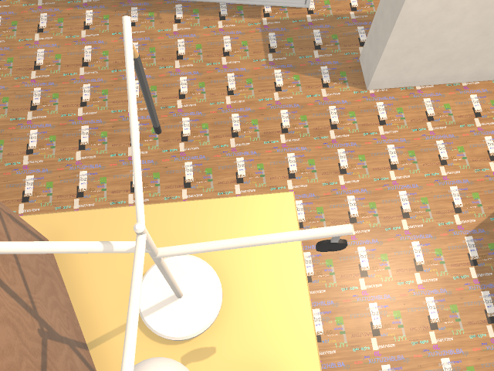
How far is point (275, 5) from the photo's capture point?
1.894m

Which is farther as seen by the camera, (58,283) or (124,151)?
(124,151)

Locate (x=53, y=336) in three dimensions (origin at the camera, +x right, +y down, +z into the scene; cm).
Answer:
(-19.1, 14.9, 46.7)

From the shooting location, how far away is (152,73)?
5.761ft

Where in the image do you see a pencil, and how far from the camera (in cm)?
[146, 91], 41.5 cm

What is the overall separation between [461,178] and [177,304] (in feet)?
4.336

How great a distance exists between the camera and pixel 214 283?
0.592m

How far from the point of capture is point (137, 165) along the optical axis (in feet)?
1.147

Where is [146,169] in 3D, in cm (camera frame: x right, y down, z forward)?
(-34.0, -5.3, 159.9)

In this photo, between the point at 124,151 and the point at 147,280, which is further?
the point at 124,151

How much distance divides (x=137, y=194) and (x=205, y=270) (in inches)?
10.61

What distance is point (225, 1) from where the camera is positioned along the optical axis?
1875 millimetres

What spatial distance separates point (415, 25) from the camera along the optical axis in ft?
4.730

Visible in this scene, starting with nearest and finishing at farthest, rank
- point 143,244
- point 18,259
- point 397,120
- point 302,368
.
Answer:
1. point 143,244
2. point 18,259
3. point 302,368
4. point 397,120

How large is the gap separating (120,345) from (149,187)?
1.031 m

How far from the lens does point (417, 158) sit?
1.635 metres

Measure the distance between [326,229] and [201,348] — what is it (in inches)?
10.80

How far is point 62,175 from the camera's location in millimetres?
1584
